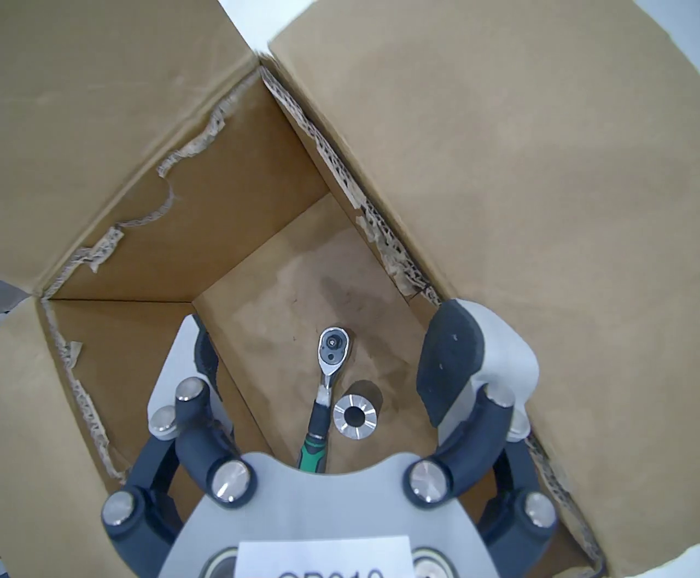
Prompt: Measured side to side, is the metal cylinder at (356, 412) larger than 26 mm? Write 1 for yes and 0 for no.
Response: 1

